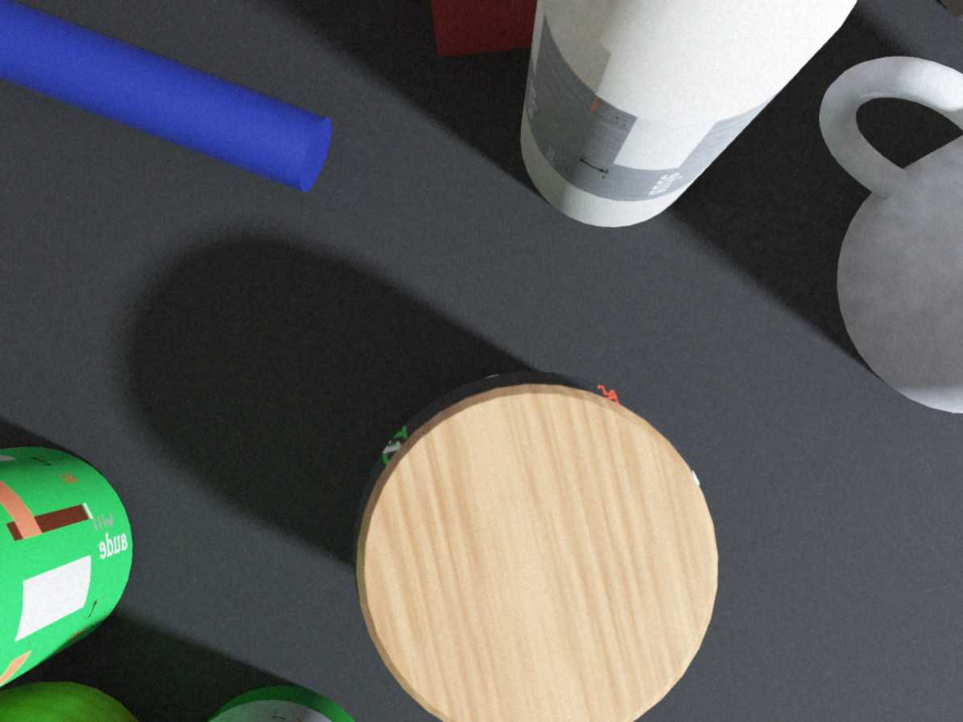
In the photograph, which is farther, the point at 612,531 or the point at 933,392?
the point at 933,392

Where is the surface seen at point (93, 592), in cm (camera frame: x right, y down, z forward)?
(-11.3, 6.8, 27.4)

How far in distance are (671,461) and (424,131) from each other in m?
0.161

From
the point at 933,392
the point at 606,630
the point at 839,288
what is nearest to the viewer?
the point at 606,630

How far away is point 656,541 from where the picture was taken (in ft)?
0.646

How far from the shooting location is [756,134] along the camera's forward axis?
31.2 cm

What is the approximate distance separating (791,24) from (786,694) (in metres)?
0.224

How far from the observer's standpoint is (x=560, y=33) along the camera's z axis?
0.189 m

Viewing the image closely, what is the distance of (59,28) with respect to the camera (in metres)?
0.290

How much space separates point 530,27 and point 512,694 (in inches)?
7.92

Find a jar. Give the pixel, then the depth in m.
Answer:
[534, 554], 0.197 m

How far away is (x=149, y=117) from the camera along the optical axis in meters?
0.290

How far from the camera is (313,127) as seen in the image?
0.945 ft

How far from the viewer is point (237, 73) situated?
0.313 metres

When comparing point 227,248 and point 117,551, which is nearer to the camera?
point 117,551

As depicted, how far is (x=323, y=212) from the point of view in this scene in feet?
1.020

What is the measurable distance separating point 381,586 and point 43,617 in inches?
4.14

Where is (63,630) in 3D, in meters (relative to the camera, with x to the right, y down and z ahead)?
(-0.116, 0.075, 0.261)
